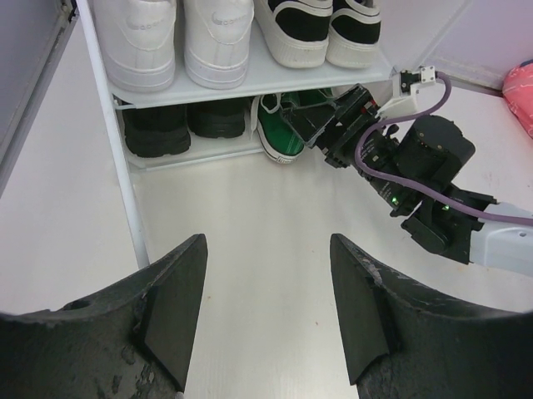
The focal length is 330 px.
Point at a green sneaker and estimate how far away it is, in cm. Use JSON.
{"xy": [281, 145], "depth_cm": 50.1}
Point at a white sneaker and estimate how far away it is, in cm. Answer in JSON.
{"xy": [217, 24], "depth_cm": 31.3}
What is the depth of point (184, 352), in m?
0.110
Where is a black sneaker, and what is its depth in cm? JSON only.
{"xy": [156, 132], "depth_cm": 43.2}
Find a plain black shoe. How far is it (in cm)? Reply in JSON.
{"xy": [211, 120], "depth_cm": 47.4}
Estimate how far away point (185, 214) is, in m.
0.473
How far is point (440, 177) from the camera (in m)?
0.340
